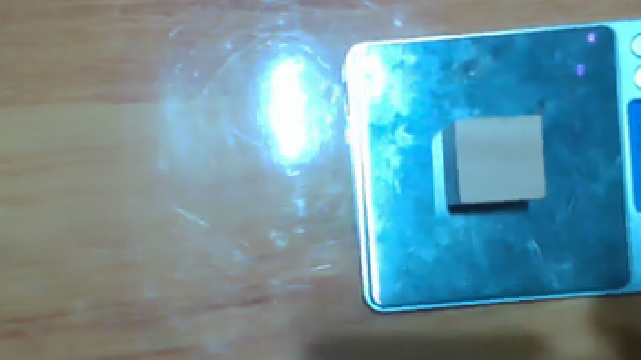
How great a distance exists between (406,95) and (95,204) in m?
0.130

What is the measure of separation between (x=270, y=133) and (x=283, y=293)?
65 millimetres

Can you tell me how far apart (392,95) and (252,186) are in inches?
2.61

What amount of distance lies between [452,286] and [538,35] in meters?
0.102

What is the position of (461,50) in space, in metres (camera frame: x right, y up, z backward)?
(0.054, 0.050, -0.319)

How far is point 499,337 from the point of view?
32.9 cm

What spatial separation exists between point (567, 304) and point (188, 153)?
0.164 meters

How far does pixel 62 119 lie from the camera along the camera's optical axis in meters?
0.330

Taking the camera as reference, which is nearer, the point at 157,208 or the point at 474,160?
the point at 474,160

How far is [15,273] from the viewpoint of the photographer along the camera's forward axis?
326 mm

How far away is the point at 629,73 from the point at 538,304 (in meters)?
0.097

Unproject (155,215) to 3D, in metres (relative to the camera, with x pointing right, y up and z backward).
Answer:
(-0.066, -0.014, -0.329)

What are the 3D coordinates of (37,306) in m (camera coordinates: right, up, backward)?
(-0.112, -0.050, -0.325)

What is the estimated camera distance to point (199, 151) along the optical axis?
331mm

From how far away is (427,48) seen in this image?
0.320 meters

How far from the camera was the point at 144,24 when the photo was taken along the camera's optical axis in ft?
1.094

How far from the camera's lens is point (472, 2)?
13.29 inches

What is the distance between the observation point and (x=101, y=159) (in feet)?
1.081

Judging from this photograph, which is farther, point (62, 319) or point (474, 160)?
point (62, 319)

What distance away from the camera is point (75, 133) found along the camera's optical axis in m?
0.330
